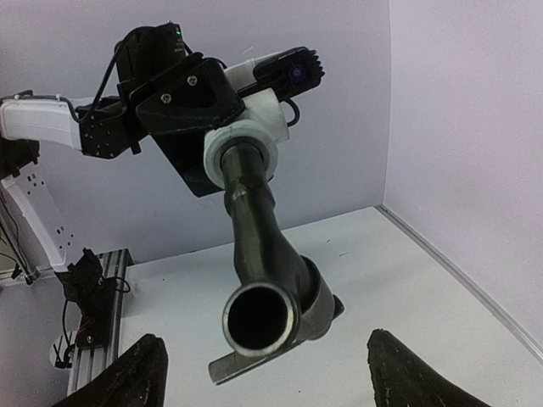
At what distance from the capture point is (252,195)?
0.112m

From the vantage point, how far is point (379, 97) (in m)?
0.702

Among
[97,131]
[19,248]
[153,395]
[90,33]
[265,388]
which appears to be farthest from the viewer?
[19,248]

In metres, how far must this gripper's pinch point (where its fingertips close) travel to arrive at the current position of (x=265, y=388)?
0.383

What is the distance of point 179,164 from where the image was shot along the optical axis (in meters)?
0.210

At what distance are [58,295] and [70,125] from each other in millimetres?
517

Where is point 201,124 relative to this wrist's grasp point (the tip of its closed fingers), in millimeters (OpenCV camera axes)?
(-36, -93, 53)

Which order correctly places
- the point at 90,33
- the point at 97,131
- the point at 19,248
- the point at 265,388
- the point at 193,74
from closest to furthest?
the point at 193,74
the point at 97,131
the point at 265,388
the point at 90,33
the point at 19,248

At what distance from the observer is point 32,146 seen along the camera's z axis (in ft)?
1.219

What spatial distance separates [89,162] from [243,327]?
2.150ft

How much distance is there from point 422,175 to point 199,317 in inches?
24.13

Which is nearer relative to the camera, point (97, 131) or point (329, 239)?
point (97, 131)

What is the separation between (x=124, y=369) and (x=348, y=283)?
566mm

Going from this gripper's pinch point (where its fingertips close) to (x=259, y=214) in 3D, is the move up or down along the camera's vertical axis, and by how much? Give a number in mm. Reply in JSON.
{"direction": "up", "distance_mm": 47}

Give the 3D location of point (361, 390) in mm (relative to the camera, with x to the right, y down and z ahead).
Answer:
(146, 286, 369)

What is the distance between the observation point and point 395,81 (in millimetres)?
680

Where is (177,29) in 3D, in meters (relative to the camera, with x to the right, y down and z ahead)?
(-0.087, -0.174, 0.246)

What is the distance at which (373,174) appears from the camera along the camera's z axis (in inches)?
31.41

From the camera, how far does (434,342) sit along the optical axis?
41.6 centimetres

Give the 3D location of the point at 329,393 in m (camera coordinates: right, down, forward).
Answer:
(0.098, 0.289, 0.375)

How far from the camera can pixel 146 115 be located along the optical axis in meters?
0.172

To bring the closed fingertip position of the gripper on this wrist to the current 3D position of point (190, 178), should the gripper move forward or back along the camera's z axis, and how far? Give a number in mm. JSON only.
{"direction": "forward", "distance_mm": 116}

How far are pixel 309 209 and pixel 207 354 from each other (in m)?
0.464

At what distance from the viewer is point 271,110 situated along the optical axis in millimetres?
154

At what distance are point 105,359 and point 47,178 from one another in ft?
1.421

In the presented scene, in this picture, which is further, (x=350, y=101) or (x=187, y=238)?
(x=187, y=238)
